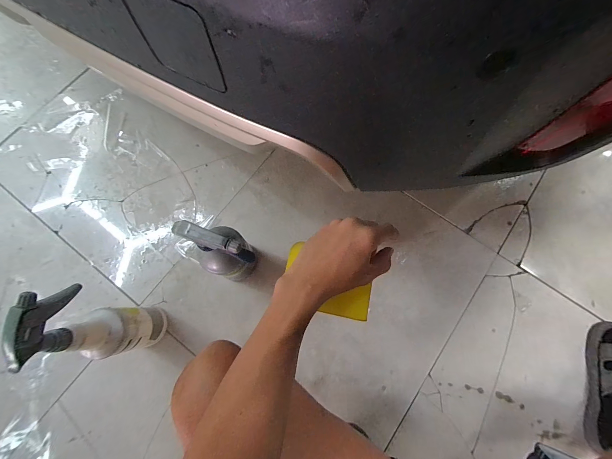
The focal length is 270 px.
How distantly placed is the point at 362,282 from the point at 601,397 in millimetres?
670

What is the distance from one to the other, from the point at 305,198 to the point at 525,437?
0.694 metres

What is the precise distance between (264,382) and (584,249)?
0.838 meters

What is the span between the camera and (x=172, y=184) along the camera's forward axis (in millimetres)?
704

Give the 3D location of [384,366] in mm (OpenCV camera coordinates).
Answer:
(170, 299, 595)

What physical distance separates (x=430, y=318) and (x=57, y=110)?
1.143 metres

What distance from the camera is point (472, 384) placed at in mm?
586

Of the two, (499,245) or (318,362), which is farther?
(499,245)

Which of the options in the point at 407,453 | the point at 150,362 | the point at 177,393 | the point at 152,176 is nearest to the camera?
the point at 177,393

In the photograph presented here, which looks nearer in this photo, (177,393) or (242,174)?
(177,393)

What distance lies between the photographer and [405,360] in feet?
1.974

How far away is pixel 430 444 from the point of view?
55.5 cm

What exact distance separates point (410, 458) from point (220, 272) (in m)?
0.533

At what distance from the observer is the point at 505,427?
56.7cm

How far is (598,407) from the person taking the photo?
561 mm

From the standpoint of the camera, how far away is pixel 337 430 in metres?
0.332

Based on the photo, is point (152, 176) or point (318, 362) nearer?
point (318, 362)

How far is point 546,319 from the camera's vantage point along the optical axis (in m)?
0.621

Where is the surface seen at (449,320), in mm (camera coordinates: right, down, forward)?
(325, 206, 623)

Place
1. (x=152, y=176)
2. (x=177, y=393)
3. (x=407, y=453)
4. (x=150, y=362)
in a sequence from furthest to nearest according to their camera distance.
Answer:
(x=152, y=176), (x=150, y=362), (x=407, y=453), (x=177, y=393)

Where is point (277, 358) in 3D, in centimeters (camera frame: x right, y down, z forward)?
(-2.7, 11.8, 24.8)

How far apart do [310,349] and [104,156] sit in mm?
765

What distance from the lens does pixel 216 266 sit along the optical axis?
51.1cm
